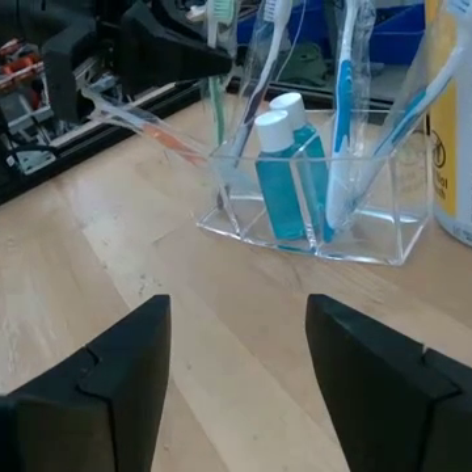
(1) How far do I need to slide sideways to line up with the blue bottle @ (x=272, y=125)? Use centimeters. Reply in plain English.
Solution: The lateral offset of the blue bottle @ (x=272, y=125) from the gripper fingertips is 3.6 centimeters right.
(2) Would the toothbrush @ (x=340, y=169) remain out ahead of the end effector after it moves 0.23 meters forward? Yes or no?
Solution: no
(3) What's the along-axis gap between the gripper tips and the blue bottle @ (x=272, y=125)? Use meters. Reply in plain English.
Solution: To be level with the blue bottle @ (x=272, y=125), the gripper must still advance 0.178 meters.
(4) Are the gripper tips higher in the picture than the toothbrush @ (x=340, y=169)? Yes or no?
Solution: No.
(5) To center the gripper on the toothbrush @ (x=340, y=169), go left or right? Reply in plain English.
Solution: Relative to my fingers, the toothbrush @ (x=340, y=169) is on my right.
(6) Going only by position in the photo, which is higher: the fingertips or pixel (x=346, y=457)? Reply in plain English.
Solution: The fingertips are higher in the photo.
